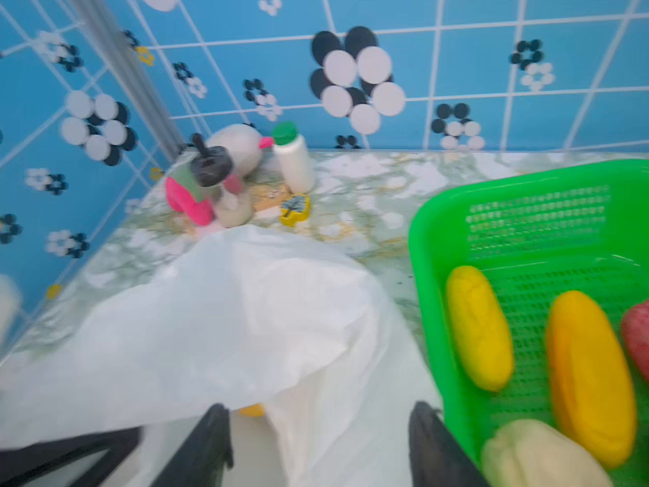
1. Moving the yellow fruit near <480, 329> the greatest distance sideways to touch a side border, which border, left or right, would it touch?
left
2. From which side should air be blown at the yellow fruit near <480, 329> to move it away from the photo's middle, right or left?
left
